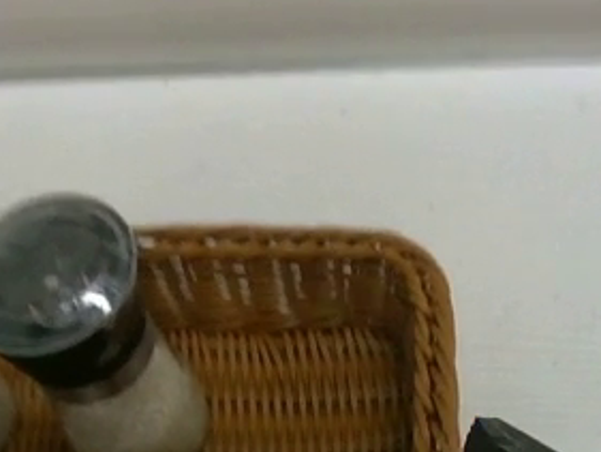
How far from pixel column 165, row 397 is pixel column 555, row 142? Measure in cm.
27.1 cm.
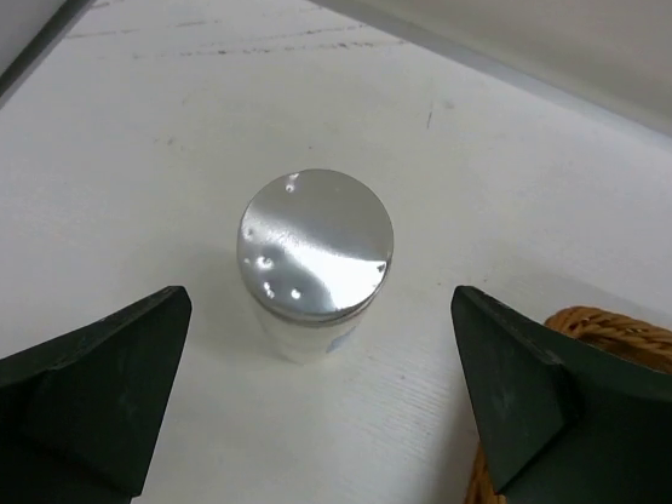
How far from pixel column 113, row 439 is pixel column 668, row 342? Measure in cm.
28.5 cm.
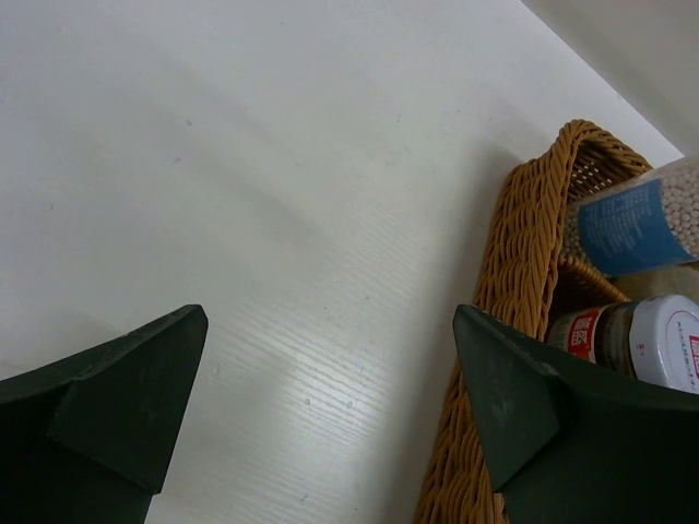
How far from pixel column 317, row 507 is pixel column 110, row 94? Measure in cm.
23.4 cm.
